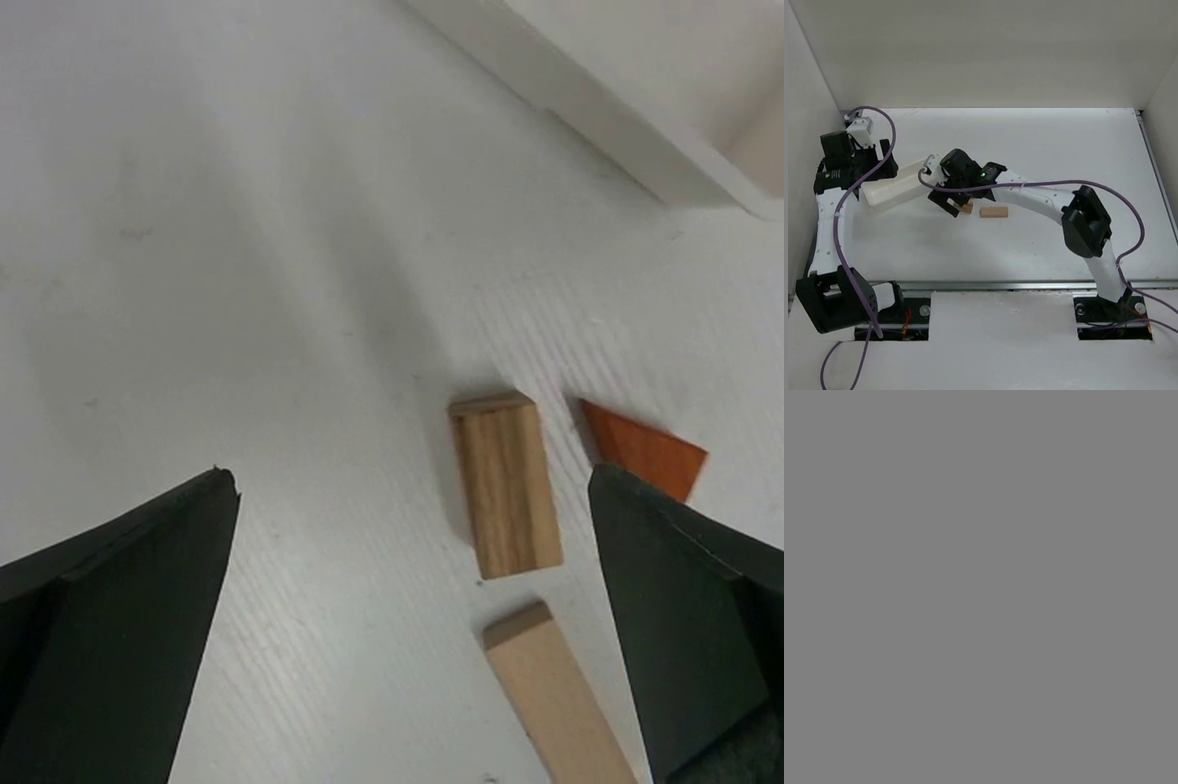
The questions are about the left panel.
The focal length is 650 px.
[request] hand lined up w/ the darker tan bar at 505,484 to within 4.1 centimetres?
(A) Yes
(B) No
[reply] B
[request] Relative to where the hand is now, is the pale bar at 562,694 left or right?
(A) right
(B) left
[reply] A
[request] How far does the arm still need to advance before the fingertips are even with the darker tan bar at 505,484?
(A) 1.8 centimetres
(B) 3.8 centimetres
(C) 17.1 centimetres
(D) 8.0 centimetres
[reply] B
